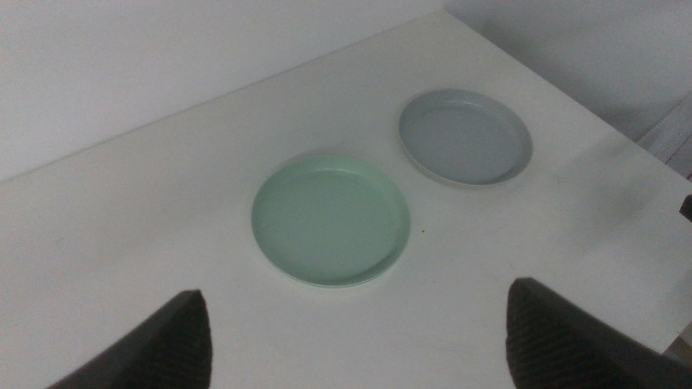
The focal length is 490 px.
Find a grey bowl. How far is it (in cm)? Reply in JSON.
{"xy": [465, 136], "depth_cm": 71.1}
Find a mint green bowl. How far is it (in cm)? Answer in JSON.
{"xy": [331, 219], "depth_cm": 60.7}
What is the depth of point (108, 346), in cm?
48.3
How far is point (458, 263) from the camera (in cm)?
57.1
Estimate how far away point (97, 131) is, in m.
0.629
